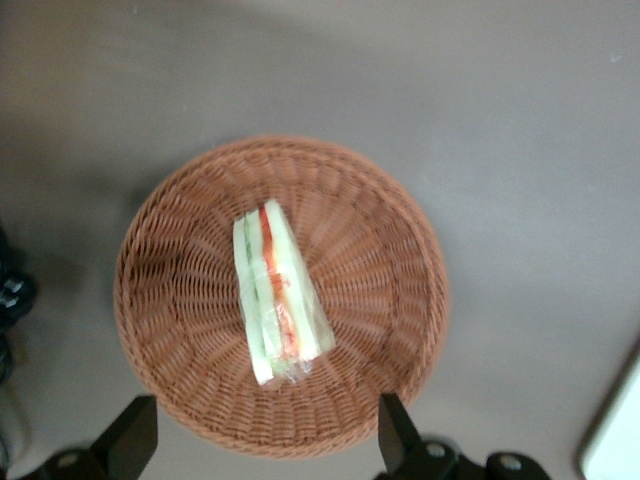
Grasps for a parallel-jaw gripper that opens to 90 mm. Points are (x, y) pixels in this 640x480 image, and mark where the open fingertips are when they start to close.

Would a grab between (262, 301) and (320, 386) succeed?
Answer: No

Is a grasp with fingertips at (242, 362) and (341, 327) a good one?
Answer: Yes

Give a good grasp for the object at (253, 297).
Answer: [[230, 335], [328, 296]]

